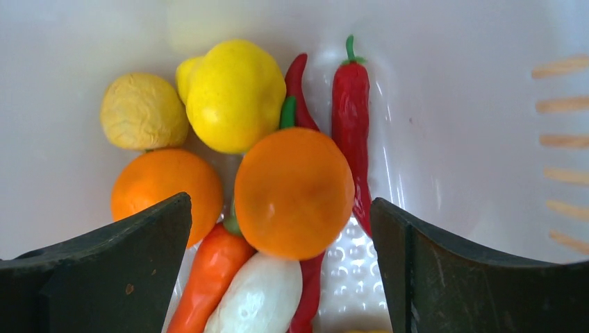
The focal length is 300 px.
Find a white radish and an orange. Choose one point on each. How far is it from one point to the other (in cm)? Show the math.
White radish: pixel (256, 308), depth ≈ 20.1 cm
Orange: pixel (293, 180), depth ≈ 16.8 cm
Difference in the image plane ≈ 9.2 cm
Depth difference = 20.1 − 16.8 = 3.3 cm
Total distance = √(difference in the image plane² + depth difference²) = √(9.2² + 3.3²) = 9.8 cm
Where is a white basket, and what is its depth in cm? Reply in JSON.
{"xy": [473, 166], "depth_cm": 22.4}
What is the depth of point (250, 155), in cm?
18.1
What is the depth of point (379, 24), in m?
0.20
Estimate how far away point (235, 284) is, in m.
0.21
